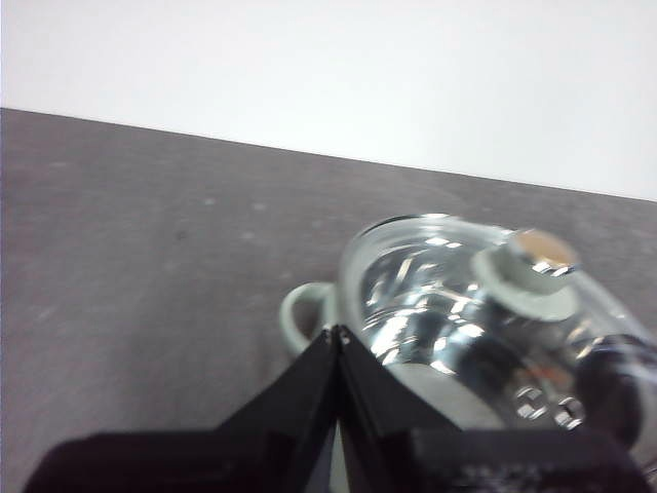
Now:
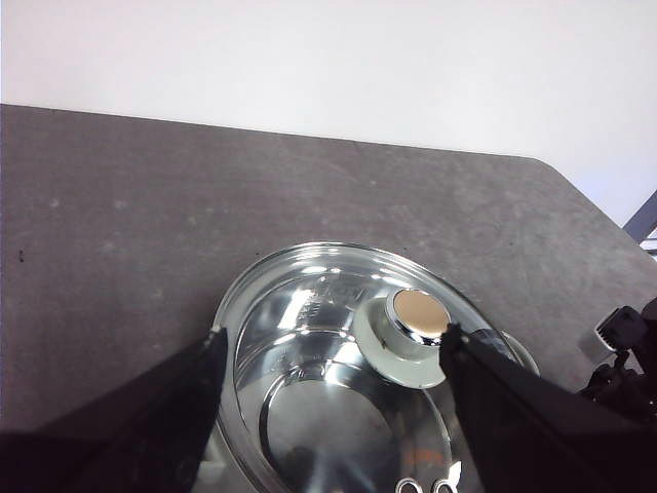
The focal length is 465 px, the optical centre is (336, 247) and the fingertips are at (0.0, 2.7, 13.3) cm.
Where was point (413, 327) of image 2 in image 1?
[538, 259]
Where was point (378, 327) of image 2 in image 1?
[500, 266]
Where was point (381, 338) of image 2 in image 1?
[503, 274]
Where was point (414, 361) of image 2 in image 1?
[538, 294]
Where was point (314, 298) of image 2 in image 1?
[429, 274]
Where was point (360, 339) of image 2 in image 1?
[482, 277]
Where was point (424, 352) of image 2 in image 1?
[549, 286]
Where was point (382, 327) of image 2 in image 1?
[504, 265]
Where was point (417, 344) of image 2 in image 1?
[541, 277]
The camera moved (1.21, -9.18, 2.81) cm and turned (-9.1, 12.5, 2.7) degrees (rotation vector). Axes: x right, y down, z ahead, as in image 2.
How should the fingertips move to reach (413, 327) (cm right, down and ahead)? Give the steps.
Same point in image 1: (538, 259)
Lens distortion: small
Without the rotation = (538, 259) rotated by (9.1, -12.5, -2.7) degrees = (426, 179)
Shift in y = 179 - 327 = -148 px
Pixels from centre = 179 - 247 = -68 px
Depth = (focal length * move down - pixels from centre * move ahead) / shift = (465 * (-9.18) - (-68) * 2.81) / (-148) = (-4268.7 - (-191.08)) / (-148) = -4077.62 / (-148) = 27.6 cm
Right of the camera = (x - centre x) * depth / focal length = (413 - 336) * 27.6 / 465 = 4.6 cm
Down from the camera = (y - centre y) * depth / focal length = (327 - 247) * 27.6 / 465 = 4.7 cm
Offset = (right, down, depth) - fingertips = (4.6, 4.7, 27.6) - (0.0, 2.7, 13.3) = (4.6, 2.0, 14.3) cm
Between the fingers? no
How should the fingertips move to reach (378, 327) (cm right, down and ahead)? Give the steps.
Same point in image 1: (500, 266)
Lens distortion: small
Without the rotation = (500, 266) rotated by (9.1, -12.5, -2.7) degrees = (392, 187)
Shift in y = 187 - 327 = -140 px
Pixels from centre = 187 - 247 = -60 px
Depth = (focal length * move down - pixels from centre * move ahead) / shift = (465 * (-9.18) - (-60) * 2.81) / (-140) = (-4268.7 - (-168.6)) / (-140) = -4100.1 / (-140) = 29.3 cm
Right of the camera = (x - centre x) * depth / focal length = (378 - 336) * 29.3 / 465 = 2.6 cm
Down from the camera = (y - centre y) * depth / focal length = (327 - 247) * 29.3 / 465 = 5.0 cm
Offset = (right, down, depth) - fingertips = (2.6, 5.0, 29.3) - (0.0, 2.7, 13.3) = (2.6, 2.3, 16.0) cm
Between the fingers? no
